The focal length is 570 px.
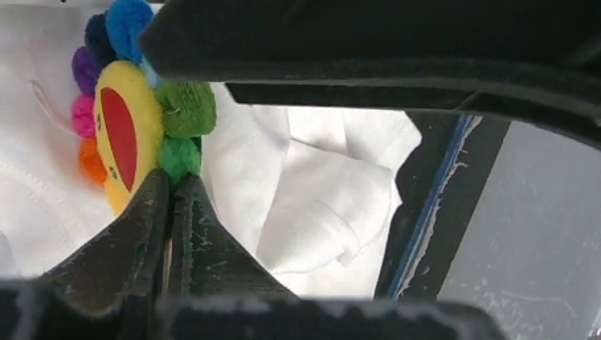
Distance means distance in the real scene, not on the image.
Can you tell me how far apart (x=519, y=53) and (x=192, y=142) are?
0.08 meters

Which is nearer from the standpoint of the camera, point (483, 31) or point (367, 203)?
point (483, 31)

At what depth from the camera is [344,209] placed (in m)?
0.26

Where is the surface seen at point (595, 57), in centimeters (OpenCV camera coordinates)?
(4.2, -1.7, 8.9)

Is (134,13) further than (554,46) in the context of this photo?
Yes

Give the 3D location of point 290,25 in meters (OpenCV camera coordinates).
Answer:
(-0.002, -0.028, 0.110)

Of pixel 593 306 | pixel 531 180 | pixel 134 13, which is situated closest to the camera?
pixel 134 13

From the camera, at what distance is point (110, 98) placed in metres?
0.15

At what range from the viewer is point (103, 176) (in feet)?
0.64

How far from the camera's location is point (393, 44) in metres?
0.10

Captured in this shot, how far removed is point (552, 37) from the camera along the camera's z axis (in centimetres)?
9.3

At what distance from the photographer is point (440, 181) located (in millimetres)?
375

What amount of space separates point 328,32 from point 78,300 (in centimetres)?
6.6

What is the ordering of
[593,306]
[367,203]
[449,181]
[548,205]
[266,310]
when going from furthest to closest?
1. [593,306]
2. [548,205]
3. [449,181]
4. [367,203]
5. [266,310]

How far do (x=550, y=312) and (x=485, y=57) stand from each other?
579 millimetres

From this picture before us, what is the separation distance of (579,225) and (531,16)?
0.53m

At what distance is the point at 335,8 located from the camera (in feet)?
0.35

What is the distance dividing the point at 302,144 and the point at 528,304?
1.242 feet

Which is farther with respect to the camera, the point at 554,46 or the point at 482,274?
the point at 482,274

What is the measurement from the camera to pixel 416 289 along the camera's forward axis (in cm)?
40.2

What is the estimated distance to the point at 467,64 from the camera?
0.10 metres

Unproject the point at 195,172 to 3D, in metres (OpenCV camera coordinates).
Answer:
(-0.026, 0.001, 0.138)

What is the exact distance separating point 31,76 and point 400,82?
0.12 m
